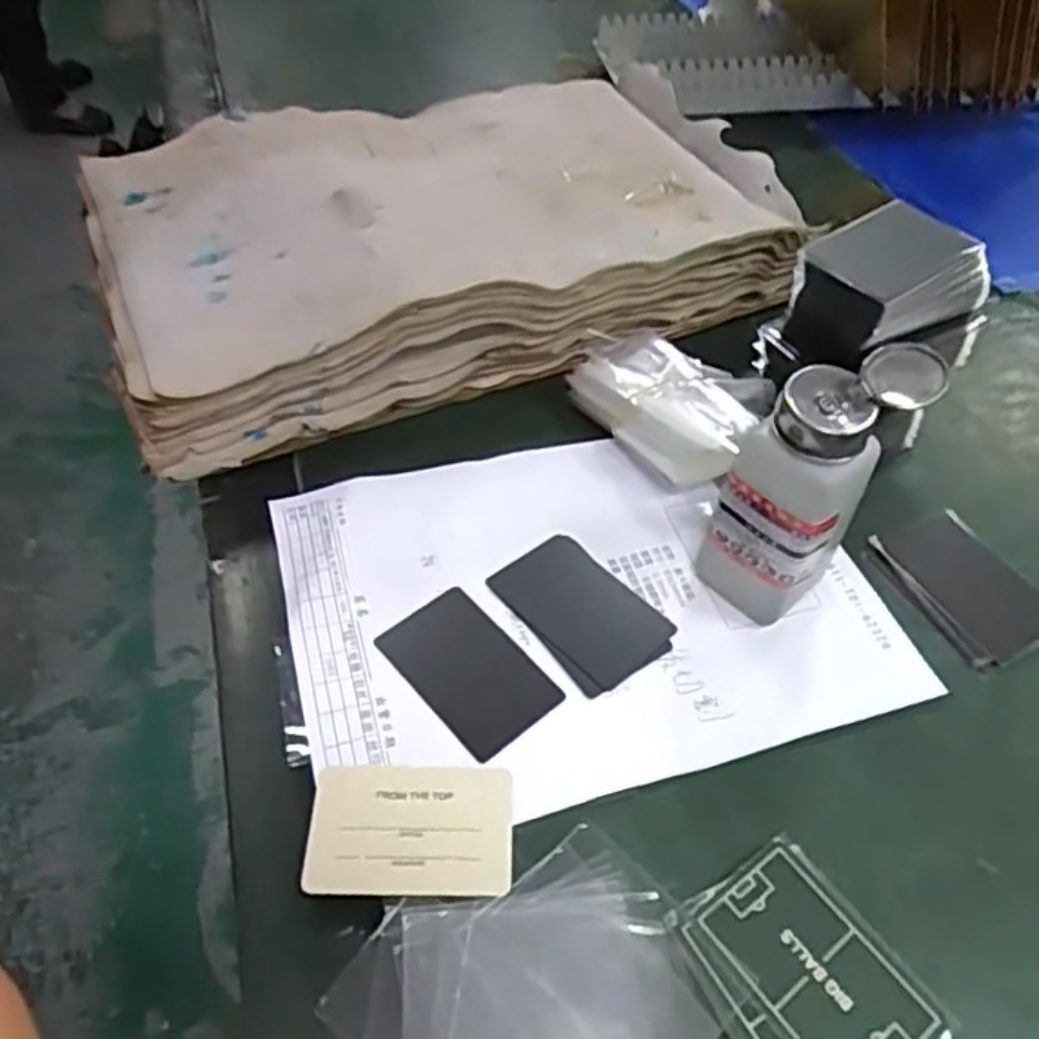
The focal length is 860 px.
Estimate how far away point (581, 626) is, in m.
0.451
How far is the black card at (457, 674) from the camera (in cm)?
41.6
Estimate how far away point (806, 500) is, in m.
0.385
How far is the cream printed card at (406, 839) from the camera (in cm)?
36.4
